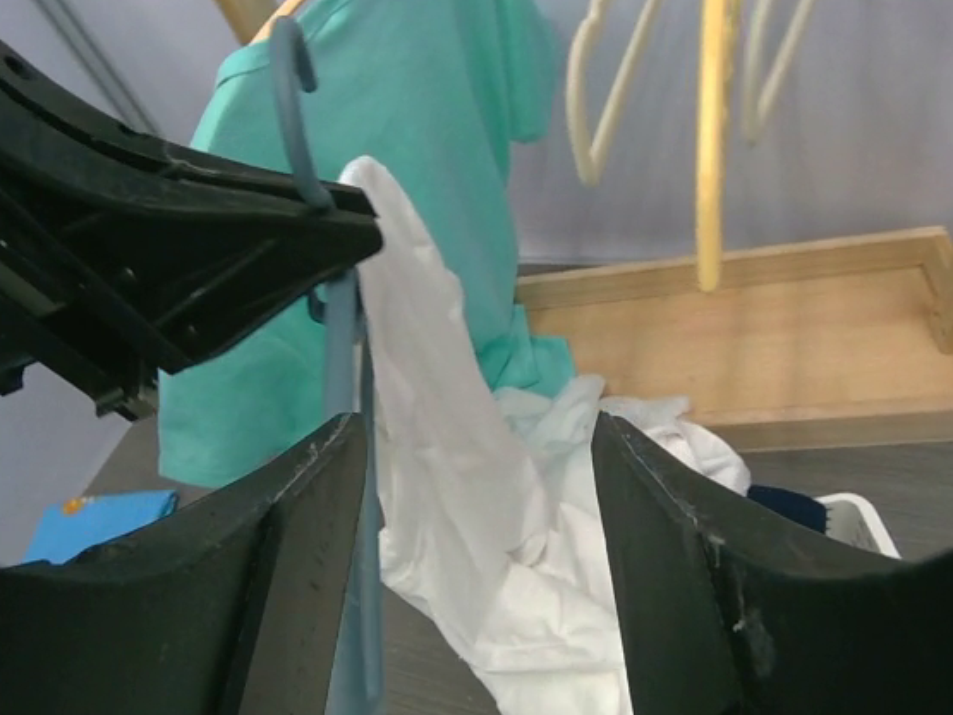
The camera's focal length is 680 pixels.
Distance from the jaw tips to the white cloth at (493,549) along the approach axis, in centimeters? about 9.5 cm
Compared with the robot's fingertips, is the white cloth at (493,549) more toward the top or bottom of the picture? bottom
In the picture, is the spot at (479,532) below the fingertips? yes
